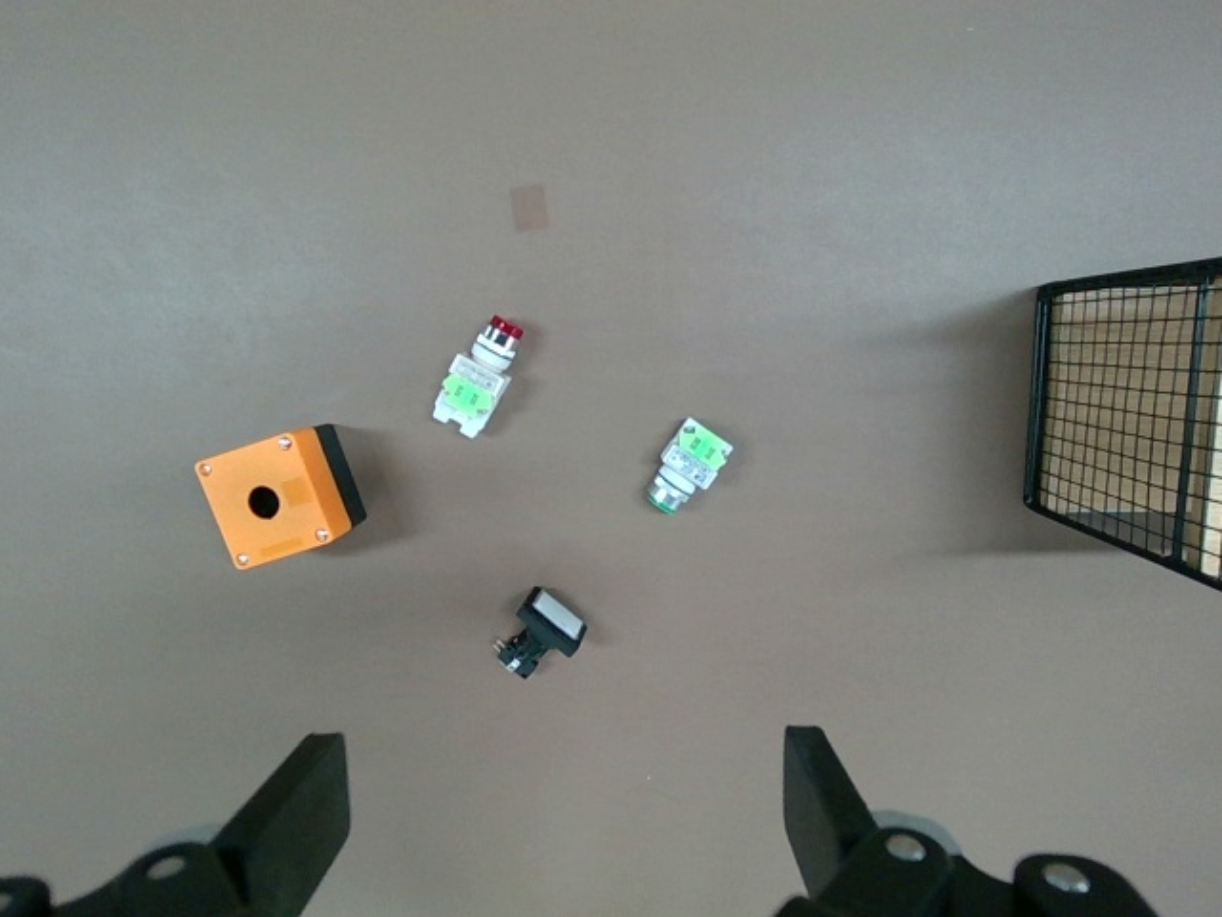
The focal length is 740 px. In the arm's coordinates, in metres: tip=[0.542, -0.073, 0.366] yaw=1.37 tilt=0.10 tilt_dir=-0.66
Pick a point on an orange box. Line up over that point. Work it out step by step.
Orange box: at (281, 495)
Going straight down, the gripper lands at: (625, 460)
Gap right in the image ≈ -0.224 m
Gap up in the image ≈ -0.009 m
Image right, in the arm's axes = (cos(yaw), sin(yaw)) = (cos(1.37), sin(1.37)) = (0.199, 0.980)
Image up, in the arm's axes = (-sin(yaw), cos(yaw)) = (-0.980, 0.199)
Move = gap right × image right + gap up × image up = -0.224 × (0.199, 0.980) + (-0.009) × (-0.980, 0.199) = (-0.036, -0.221) m
Goal = tip + move = (0.542, -0.073) + (-0.036, -0.221) = (0.506, -0.294) m
Distance to move = √((-0.036)² + (-0.221)²) = 0.224 m
Lined up before moving (within 0.02 m)? 0.224 ≥ 0.02, so no
